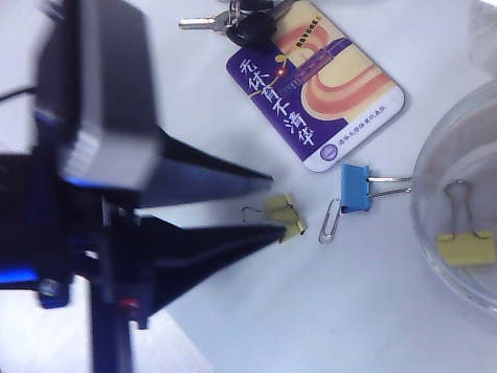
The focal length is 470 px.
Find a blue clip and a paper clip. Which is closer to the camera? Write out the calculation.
Blue clip: pixel (355, 199), depth: about 25.8 cm
Paper clip: pixel (471, 248), depth: about 22.7 cm
Depths: 22.7 < 25.8
Closer: paper clip
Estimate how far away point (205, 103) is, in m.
0.323
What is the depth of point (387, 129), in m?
0.272
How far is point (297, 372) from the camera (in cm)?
25.1
